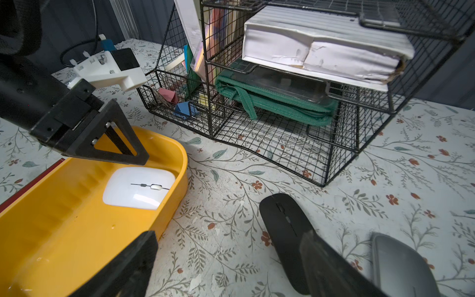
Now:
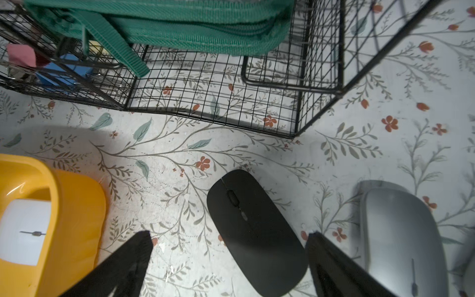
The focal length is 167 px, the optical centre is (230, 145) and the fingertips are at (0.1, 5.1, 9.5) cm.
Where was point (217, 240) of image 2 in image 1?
[260, 239]
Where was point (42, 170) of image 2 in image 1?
[182, 151]
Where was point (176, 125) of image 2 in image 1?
[242, 157]
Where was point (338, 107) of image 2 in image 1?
[354, 179]
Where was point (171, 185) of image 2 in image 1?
[232, 191]
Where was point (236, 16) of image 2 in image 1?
[312, 107]
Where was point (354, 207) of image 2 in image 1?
[368, 248]
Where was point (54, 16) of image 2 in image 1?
[221, 85]
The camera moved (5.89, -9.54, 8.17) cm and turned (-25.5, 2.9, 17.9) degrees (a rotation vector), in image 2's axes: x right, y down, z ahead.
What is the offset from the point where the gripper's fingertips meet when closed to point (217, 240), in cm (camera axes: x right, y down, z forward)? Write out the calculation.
In image 1: (260, 239)
Lens distortion: small
With the camera's turn undone = (260, 239) rotated by (25.5, -2.9, -17.9) degrees = (262, 147)
Disparity in y = 147 − 240 = -93 px
Pixels from centre = 147 − 145 = 2 px
Depth = (focal length × move down − pixels from centre × move ahead) ÷ disparity = (167 × (-9.54) − 2 × 8.17) ÷ (-93) = (-1593.18 − 16.34) ÷ (-93) = -1609.52 ÷ (-93) = 17.3 cm
Right of the camera ≈ -1.3 cm
Down from the camera ≈ 9.2 cm
From the fingertips = (right, down, depth) − fingertips = (-1.3, 9.2, 17.3) − (0.1, 5.1, 9.5) = (-1.4, 4.1, 7.8) cm
Would closing now pinch that exact spot? no
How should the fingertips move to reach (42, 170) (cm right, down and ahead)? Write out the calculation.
In image 1: (182, 151)
Lens distortion: small
With the camera's turn undone = (182, 151) rotated by (25.5, -2.9, -17.9) degrees = (161, 91)
Disparity in x = 161 − 42 = 119 px
Pixels from centre = 161 − 230 = -69 px
Depth = (focal length × move right − pixels from centre × move ahead) ÷ disparity = (167 × 5.89 − (-69) × 8.17) ÷ 119 = (983.63 − (-563.73)) ÷ 119 = 1547.36 ÷ 119 = 13.0 cm
Right of the camera ≈ -14.7 cm
Down from the camera ≈ 1.8 cm
From the fingertips = (right, down, depth) − fingertips = (-14.7, 1.8, 13.0) − (0.1, 5.1, 9.5) = (-14.8, -3.3, 3.5) cm
Would closing now pinch that exact spot? no
